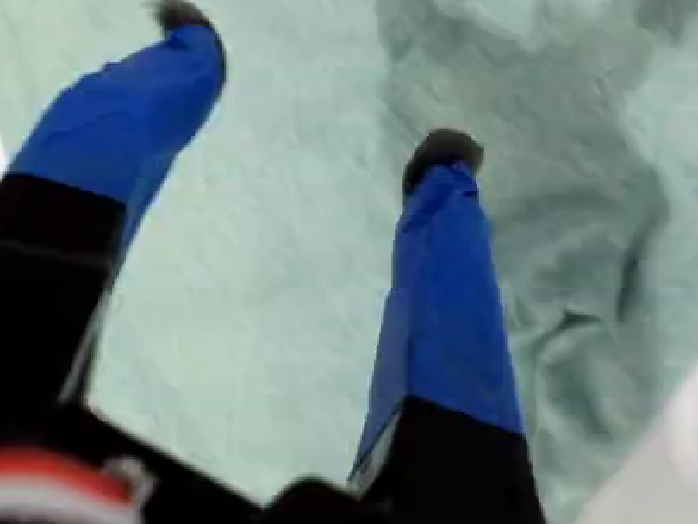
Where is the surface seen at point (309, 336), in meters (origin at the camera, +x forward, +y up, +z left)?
(0.316, -0.028, 0.015)

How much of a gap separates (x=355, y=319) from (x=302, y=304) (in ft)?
0.07

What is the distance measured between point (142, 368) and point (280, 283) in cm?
8.0

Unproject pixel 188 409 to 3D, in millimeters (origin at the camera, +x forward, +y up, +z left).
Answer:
(349, -59, 64)

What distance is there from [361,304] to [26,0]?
7.52 inches

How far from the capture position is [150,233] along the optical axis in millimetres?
344

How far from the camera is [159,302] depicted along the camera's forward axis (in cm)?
34.8

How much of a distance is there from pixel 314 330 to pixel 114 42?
0.445 ft

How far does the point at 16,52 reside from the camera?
14.39 inches

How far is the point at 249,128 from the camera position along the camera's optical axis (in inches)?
12.09

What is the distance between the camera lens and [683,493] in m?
0.27

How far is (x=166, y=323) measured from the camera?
0.35 m

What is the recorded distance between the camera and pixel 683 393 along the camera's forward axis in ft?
0.81

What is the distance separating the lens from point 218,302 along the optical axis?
333 mm

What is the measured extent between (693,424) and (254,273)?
0.535 ft

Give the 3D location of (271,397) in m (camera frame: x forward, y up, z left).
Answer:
(0.328, -0.052, 0.029)

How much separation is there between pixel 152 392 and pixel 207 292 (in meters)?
0.05

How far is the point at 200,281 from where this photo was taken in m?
0.34
